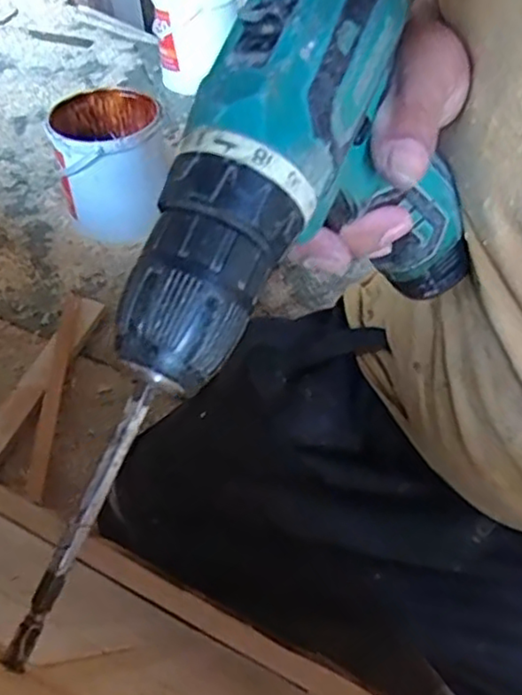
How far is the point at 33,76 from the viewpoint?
154.1 cm

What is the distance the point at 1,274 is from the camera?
106.4 cm

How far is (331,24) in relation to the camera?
0.204 m

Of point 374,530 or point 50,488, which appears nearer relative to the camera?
point 374,530

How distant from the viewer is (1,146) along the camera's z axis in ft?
4.447

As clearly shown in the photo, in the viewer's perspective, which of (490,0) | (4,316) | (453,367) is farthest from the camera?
(4,316)

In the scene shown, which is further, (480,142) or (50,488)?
(50,488)

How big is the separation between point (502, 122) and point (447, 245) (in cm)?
7.7

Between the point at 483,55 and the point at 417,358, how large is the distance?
0.718 feet

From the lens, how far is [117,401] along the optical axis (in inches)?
35.29

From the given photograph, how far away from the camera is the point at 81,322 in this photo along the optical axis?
0.964 meters

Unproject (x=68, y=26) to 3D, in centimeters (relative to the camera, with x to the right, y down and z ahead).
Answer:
(-49.1, -82.1, 169.7)

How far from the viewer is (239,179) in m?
0.191

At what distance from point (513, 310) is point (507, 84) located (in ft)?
0.354

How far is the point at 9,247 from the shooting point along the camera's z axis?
111.9 centimetres

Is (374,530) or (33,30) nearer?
(374,530)

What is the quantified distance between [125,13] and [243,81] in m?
2.017

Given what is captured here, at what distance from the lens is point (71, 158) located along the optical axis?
100.3 cm

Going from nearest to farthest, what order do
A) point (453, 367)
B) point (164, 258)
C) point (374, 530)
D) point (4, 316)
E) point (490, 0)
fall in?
point (164, 258), point (490, 0), point (453, 367), point (374, 530), point (4, 316)

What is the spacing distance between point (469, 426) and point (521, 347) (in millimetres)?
87

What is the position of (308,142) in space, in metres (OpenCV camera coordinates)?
(0.014, -0.060, 0.199)

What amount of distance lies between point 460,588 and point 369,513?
7.9 centimetres

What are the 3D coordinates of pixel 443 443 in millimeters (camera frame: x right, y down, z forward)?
(116, 61, 438)
